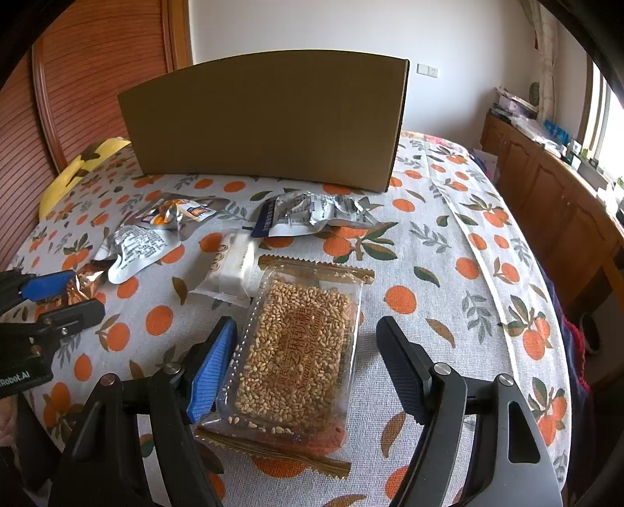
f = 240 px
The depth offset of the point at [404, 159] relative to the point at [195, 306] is 13.2 centimeters.
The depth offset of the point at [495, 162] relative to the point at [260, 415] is 118.2 centimeters.
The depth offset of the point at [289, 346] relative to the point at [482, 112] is -120.3 centimeters.
